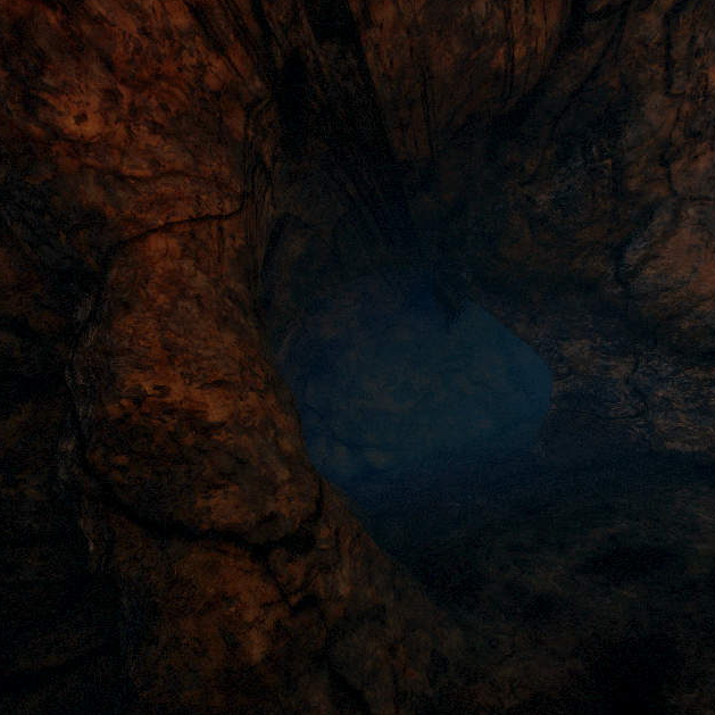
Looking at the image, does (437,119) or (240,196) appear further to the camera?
(437,119)

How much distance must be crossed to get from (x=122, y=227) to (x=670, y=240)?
18.7 feet

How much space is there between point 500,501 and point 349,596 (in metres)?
3.88

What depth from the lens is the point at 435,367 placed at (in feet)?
40.7

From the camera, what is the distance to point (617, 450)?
559 cm

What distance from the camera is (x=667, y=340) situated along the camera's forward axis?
476cm

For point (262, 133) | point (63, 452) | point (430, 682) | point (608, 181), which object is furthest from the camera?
point (608, 181)

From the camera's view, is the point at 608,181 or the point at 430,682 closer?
the point at 430,682

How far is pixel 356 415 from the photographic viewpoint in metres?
11.7

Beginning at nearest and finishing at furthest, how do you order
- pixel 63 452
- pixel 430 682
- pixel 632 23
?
1. pixel 430 682
2. pixel 63 452
3. pixel 632 23

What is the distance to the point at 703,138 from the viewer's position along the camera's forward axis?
13.3ft

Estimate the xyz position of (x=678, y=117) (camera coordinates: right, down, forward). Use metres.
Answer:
(3.47, -2.60, 3.93)

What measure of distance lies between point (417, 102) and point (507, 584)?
447 cm

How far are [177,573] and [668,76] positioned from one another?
625 cm

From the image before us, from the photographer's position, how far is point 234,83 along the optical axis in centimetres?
293

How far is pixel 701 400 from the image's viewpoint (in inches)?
181

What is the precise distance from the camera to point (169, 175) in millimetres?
2565

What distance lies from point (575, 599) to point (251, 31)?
16.3 feet

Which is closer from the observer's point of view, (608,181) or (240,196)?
(240,196)

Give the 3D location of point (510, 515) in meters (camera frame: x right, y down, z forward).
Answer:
(1.96, 2.01, 4.66)

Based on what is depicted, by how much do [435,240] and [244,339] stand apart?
5552 mm

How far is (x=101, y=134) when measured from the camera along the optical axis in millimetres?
2426

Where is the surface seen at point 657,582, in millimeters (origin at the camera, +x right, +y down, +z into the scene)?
(2310, 1730, 2815)
